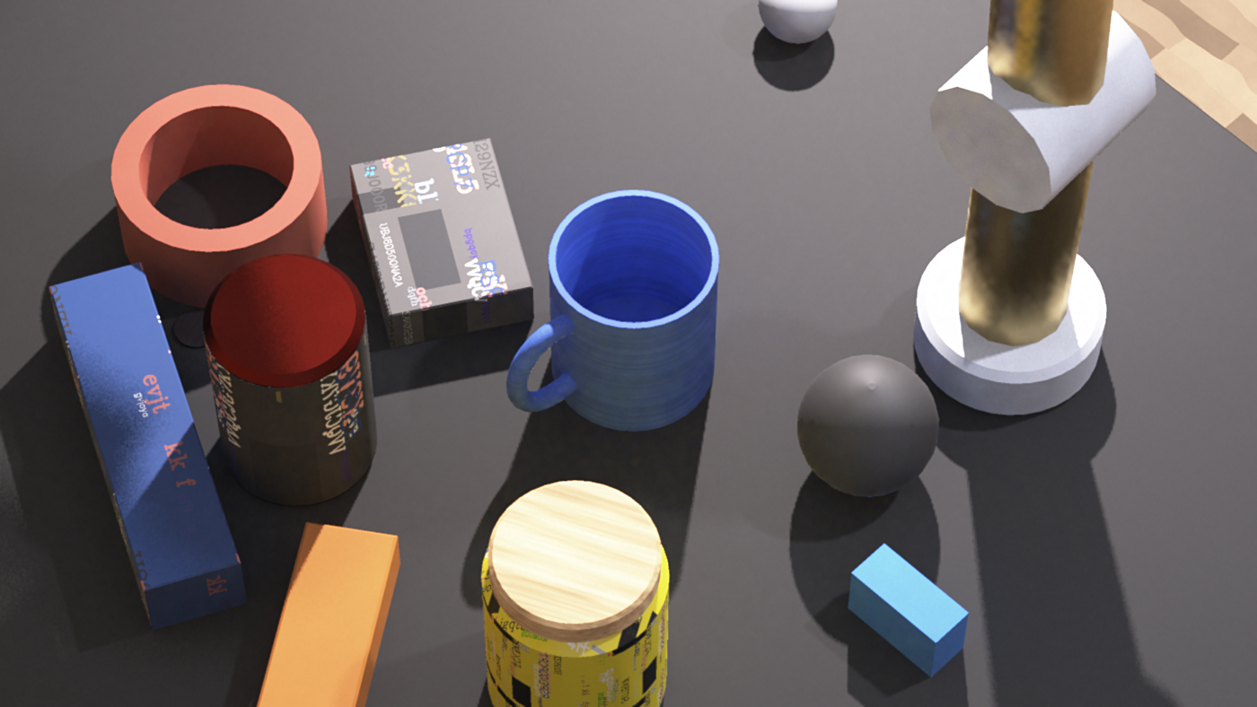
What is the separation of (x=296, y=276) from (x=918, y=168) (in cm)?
35.0

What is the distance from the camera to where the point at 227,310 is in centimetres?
168.9

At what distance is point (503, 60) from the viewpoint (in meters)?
1.912

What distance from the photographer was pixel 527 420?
1.787 m

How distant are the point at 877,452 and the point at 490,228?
0.235 m

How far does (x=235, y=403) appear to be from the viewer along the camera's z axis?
5.561 ft

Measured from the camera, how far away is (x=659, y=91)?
1901 millimetres

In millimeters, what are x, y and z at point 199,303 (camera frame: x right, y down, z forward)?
(-210, -24, 1821)

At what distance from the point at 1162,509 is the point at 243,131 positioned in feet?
1.606

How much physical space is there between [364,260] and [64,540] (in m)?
0.211

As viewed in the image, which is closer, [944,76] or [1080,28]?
[1080,28]

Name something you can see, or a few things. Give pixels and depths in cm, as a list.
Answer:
- can (291, 379): 167.0 cm

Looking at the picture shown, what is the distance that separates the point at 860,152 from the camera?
1879 mm

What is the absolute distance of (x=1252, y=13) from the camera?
3.097 m

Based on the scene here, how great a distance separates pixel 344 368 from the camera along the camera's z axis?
1681 millimetres

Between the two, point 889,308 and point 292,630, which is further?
point 889,308

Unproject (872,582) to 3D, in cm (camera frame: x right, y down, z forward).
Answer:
(11.2, 10.5, 169.9)

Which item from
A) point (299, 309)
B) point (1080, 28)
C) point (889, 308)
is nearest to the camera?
point (1080, 28)
